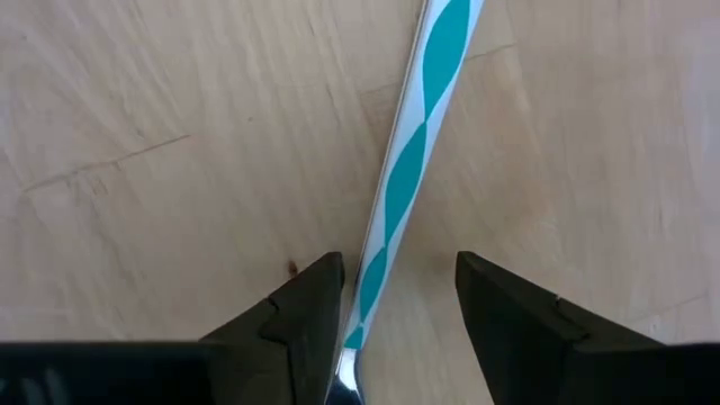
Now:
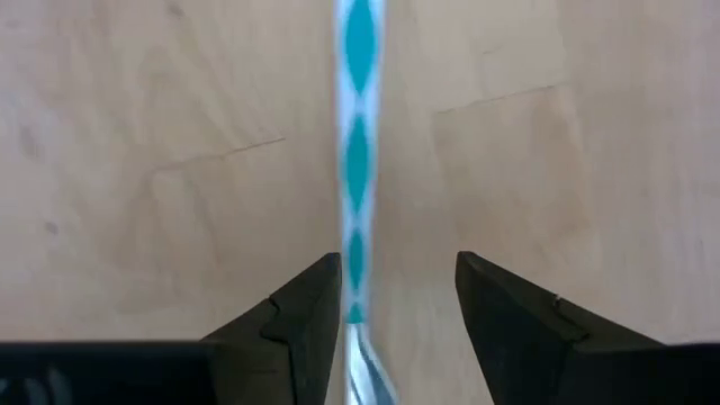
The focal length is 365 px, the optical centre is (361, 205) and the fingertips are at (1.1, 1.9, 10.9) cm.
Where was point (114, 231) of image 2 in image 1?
out of view
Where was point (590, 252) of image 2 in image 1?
[547, 236]
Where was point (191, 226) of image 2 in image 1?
[90, 248]
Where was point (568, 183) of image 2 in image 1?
[519, 161]
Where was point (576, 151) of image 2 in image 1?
[525, 123]
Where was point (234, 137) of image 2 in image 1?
[127, 140]
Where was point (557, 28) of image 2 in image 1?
out of view
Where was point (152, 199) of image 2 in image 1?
[36, 221]
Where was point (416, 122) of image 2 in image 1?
[341, 101]
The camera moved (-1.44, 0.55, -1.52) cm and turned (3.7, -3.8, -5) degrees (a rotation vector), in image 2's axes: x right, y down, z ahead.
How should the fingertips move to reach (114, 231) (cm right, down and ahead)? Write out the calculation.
Same point in image 1: out of view, so can't triangulate
Depth by eye: about 12.2 cm
Right of the camera = (x - centre x) * depth / focal length = (114 - 361) * 12.2 / 365 = -8.3 cm
Down from the camera = (y - centre y) * depth / focal length = (231 - 205) * 12.2 / 365 = 0.9 cm
From the fingertips = (right, down, depth) - fingertips = (-8.3, 0.9, 12.2) - (1.1, 1.9, 10.9) = (-9.4, -1.0, 1.3) cm
Is that point where the fingertips would close? no
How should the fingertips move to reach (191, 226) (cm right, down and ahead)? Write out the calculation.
Same point in image 1: (90, 248)
Lens distortion: small
Without the rotation = (90, 248) rotated by (-3.7, 3.8, 5) degrees = (120, 248)
Disparity in x = 120 - 191 = -71 px
Pixels from centre = 120 - 361 = -241 px
Depth = (focal length * move right - pixels from centre * move ahead) / disparity = (365 * (-1.44) - (-241) * (-1.52)) / (-71) = (-525.6 - 366.32) / (-71) = -891.92 / (-71) = 12.6 cm
Right of the camera = (x - centre x) * depth / focal length = (191 - 361) * 12.6 / 365 = -5.9 cm
Down from the camera = (y - centre y) * depth / focal length = (226 - 205) * 12.6 / 365 = 0.7 cm
From the fingertips = (right, down, depth) - fingertips = (-5.9, 0.7, 12.6) - (1.1, 1.9, 10.9) = (-7.0, -1.2, 1.7) cm
Is that point where the fingertips would close? no
